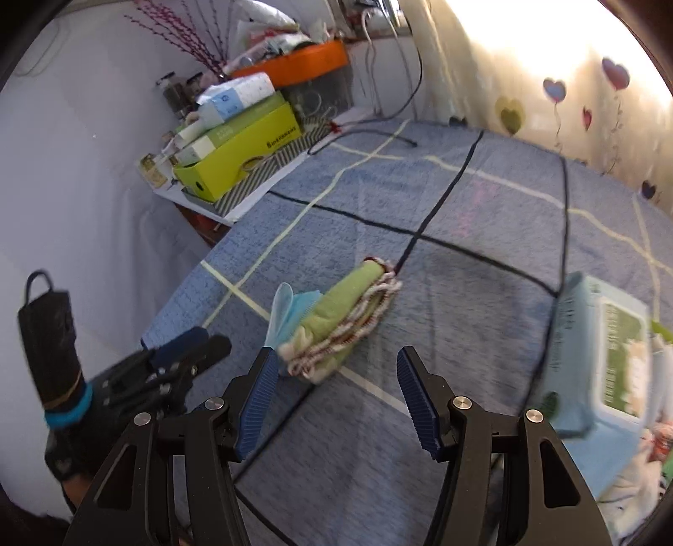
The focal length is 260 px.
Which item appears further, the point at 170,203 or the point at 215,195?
the point at 170,203

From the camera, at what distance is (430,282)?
234mm

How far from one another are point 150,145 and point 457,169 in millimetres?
1040

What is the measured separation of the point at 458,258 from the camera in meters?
0.237

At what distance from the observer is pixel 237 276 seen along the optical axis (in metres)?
0.318

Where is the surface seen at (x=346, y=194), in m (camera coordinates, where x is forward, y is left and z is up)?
(0.344, -0.015, 0.127)

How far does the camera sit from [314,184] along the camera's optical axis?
1.251ft

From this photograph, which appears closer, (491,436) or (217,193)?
(491,436)

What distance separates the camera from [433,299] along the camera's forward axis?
224 mm

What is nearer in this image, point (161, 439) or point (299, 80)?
point (161, 439)

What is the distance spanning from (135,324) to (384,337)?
1.200 metres

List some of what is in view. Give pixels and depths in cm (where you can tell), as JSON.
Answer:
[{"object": "pale blue wet-wipe pack", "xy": [601, 357]}, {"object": "mask", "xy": [285, 311], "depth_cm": 22.7}]

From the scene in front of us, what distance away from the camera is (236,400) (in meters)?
0.078

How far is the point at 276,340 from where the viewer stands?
212mm

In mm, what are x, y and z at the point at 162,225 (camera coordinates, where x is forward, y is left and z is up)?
(890, 730, 254)

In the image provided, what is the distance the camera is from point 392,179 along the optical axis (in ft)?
1.106

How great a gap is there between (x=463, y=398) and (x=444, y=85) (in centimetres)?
50.7

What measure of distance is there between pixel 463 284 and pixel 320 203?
220 mm
